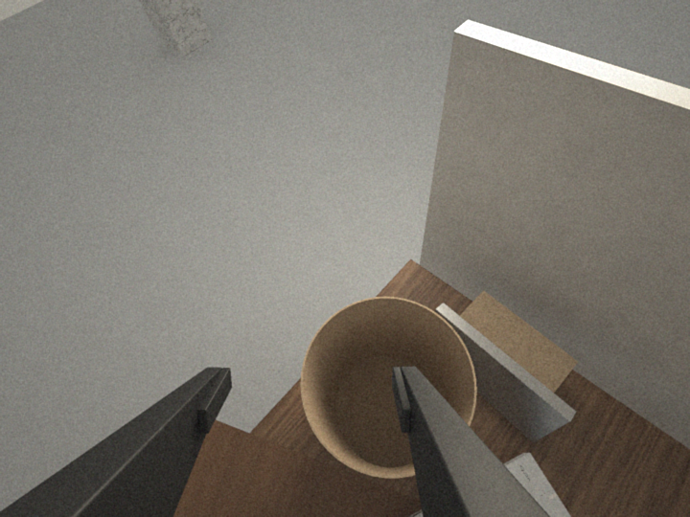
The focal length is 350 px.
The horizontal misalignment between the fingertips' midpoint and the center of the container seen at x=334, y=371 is 4.5 cm.
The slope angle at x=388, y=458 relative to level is 0 degrees.
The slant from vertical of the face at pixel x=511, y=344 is 90 degrees.
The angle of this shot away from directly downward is 31 degrees.
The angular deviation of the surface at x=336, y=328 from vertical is 1 degree.
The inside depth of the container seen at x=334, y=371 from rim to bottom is 18.2 cm.
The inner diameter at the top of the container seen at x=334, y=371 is 13.7 cm.
